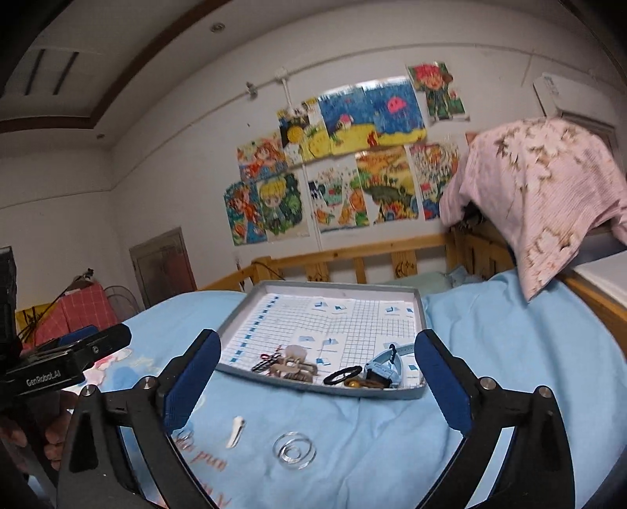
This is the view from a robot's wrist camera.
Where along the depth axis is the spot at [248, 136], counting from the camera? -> 1.218 m
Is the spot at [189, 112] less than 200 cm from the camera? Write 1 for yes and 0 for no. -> 1
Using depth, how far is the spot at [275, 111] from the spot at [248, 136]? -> 0.215 m
